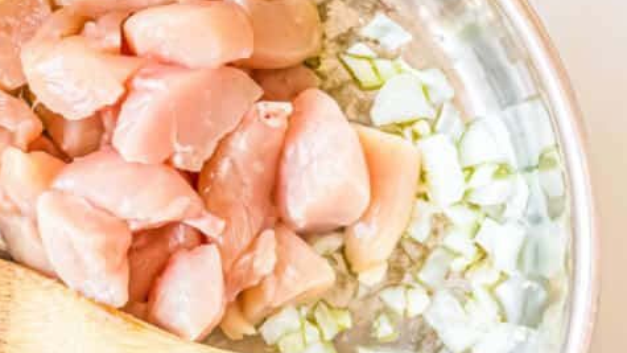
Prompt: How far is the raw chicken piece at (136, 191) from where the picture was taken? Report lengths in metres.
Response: That's 0.634 metres.

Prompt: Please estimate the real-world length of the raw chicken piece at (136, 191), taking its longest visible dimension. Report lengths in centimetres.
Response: 5.5 centimetres or so.

